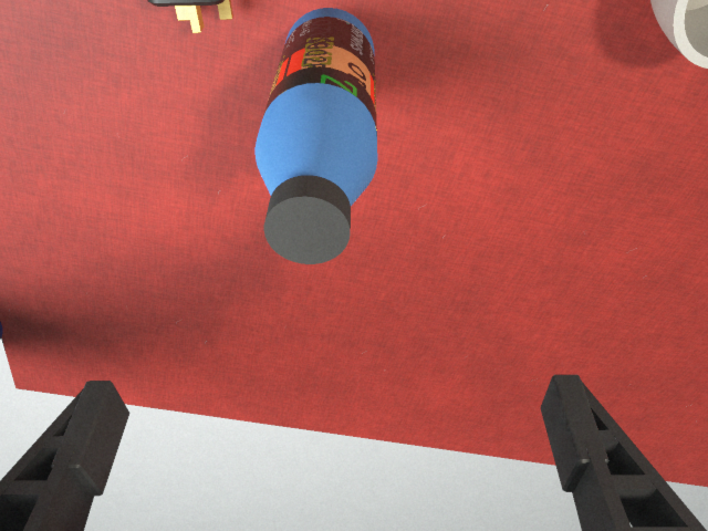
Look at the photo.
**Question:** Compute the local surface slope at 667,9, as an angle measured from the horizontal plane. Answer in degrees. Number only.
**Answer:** 88

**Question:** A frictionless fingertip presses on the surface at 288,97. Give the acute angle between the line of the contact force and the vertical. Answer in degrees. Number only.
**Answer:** 90

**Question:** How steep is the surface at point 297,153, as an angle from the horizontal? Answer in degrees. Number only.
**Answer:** 69

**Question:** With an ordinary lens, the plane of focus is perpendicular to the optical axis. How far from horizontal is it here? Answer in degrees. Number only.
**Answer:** 42

